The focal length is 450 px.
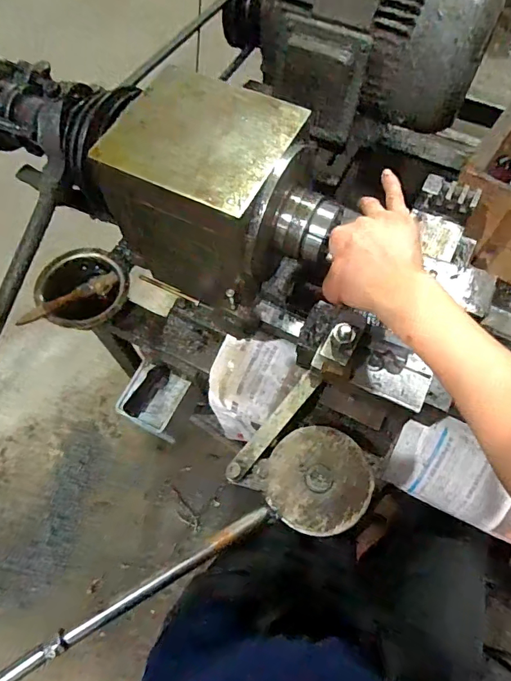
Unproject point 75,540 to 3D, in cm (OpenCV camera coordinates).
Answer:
(-50.9, 56.8, 127.5)

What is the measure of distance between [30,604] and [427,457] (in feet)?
3.88

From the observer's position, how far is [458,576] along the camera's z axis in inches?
22.25

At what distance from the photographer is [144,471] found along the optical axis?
1296mm

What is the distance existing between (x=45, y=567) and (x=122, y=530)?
0.24 meters

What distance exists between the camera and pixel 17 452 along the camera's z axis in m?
1.34

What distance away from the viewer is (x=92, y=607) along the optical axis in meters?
1.18

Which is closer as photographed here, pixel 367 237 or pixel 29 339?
pixel 367 237

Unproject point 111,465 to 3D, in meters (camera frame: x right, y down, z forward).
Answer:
(-0.428, 0.374, 1.342)

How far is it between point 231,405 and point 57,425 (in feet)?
2.95

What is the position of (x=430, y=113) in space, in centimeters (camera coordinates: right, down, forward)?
(23.9, -30.9, 61.4)

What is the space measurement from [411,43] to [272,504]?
1.920 feet

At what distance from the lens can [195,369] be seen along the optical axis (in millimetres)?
678

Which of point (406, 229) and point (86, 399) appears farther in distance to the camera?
point (86, 399)

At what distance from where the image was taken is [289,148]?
1.451 feet

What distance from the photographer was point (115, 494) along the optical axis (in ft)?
4.27

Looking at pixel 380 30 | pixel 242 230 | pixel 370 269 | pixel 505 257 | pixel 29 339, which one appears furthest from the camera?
pixel 29 339

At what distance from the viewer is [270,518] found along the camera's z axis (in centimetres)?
42.4

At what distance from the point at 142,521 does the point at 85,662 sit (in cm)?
34.6

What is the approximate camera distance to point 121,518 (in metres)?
1.27

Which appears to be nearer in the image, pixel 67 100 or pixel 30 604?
pixel 67 100

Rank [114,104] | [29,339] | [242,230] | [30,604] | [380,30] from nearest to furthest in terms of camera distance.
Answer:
[242,230] < [114,104] < [380,30] < [30,604] < [29,339]

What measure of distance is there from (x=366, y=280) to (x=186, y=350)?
1.237ft
